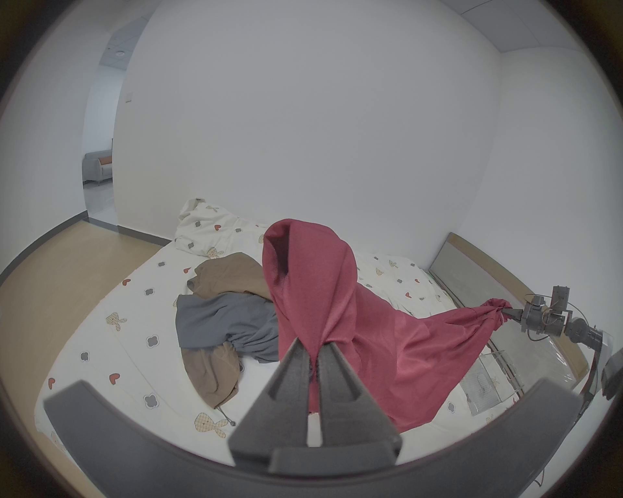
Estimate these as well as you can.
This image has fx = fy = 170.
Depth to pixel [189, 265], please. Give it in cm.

About 68.3 cm.

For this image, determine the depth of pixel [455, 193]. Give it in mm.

About 1075 mm.

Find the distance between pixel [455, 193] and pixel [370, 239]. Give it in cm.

About 85.1 cm.

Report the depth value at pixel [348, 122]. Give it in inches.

About 33.3 in.

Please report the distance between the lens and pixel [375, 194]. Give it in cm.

About 106.4 cm.

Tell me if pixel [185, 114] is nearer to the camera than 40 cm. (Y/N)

N.

